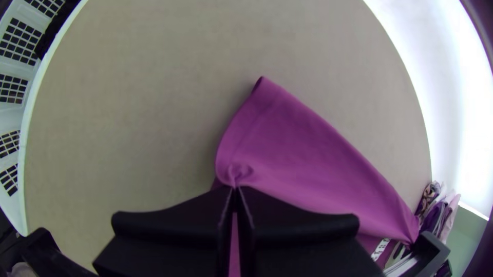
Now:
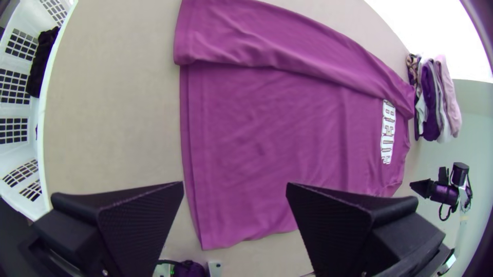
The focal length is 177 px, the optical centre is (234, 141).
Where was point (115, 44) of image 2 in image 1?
[117, 128]
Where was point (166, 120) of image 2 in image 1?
hidden
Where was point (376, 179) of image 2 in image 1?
out of view
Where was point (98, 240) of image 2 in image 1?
on the gripper
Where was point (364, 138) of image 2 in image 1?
hidden
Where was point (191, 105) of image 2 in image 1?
hidden
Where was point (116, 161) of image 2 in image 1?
hidden
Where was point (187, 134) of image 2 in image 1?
hidden
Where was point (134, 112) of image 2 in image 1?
hidden
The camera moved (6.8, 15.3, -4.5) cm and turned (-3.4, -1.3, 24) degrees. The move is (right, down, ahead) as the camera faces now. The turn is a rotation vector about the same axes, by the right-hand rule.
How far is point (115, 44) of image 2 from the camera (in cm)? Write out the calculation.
Same point in image 1: (117, 128)
Lens distortion: too large to triangulate
Depth by eye ~ 17.1 cm
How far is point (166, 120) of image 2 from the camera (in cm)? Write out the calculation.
Same point in image 1: hidden, so can't triangulate
Depth by eye ~ 20.6 cm
